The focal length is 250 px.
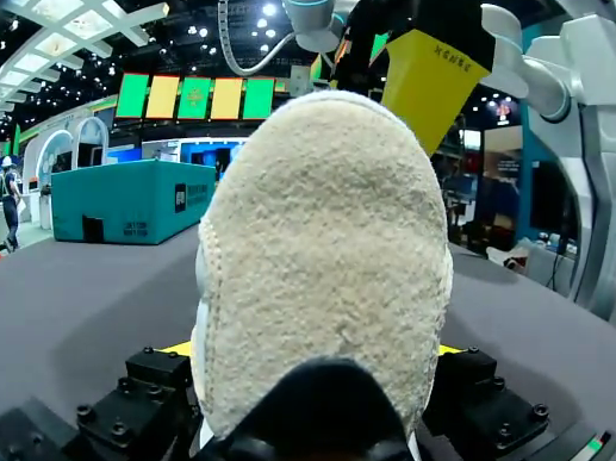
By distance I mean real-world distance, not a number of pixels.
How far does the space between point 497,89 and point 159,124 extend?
5747 mm

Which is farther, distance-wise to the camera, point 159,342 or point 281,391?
point 159,342

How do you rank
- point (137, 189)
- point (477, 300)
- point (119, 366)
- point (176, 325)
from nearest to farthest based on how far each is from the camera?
1. point (119, 366)
2. point (176, 325)
3. point (477, 300)
4. point (137, 189)

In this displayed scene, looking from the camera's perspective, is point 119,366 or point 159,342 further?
point 159,342

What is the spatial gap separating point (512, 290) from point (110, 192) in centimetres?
64.4

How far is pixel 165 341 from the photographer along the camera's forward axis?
14.3 centimetres

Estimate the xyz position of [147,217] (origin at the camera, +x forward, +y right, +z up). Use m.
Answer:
(0.353, -0.264, 0.025)

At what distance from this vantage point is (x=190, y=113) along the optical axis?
452.8 cm

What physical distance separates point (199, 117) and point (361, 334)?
5664 mm

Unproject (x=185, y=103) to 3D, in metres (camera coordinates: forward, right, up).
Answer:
(4.433, -2.634, 2.754)

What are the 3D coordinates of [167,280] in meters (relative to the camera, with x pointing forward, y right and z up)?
(0.243, -0.156, -0.052)

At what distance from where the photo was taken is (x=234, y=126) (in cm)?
480.4

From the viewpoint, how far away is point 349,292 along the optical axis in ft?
0.18

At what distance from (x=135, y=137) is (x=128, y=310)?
5851 millimetres

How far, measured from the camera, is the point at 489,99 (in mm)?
3145

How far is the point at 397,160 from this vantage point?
2.30 inches

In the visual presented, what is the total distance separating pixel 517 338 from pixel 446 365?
0.16 meters

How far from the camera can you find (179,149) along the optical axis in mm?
4564

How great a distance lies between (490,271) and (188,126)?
5.57 metres

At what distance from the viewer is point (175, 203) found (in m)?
0.43

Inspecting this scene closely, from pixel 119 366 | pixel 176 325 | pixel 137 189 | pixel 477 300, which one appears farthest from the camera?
pixel 137 189

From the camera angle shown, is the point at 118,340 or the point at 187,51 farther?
the point at 187,51

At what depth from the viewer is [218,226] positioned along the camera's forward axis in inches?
2.29
